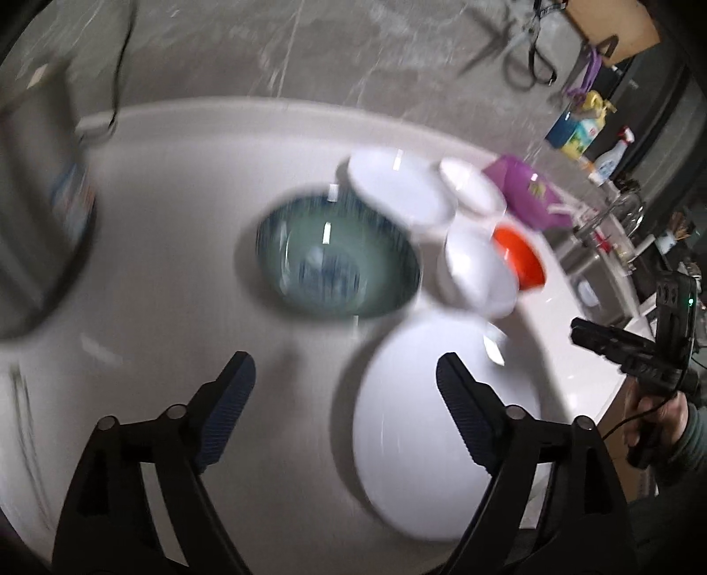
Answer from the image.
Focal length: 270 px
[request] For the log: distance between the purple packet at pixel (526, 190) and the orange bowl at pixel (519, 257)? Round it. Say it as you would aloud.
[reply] twenty-three centimetres
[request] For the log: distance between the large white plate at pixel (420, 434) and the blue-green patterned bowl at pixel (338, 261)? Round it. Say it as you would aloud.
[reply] twenty centimetres
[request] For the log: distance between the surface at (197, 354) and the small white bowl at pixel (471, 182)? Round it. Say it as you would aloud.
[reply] fifty-five centimetres
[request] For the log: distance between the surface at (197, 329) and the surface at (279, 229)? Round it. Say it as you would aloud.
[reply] thirteen centimetres
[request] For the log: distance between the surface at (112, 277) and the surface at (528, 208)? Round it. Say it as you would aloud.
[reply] seventy-six centimetres
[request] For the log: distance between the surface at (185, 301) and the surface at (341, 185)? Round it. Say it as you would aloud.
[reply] twenty-seven centimetres
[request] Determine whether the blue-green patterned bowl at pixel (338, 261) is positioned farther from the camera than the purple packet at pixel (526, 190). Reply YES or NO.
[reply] NO
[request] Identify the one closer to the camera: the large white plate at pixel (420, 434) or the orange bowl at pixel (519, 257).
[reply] the large white plate
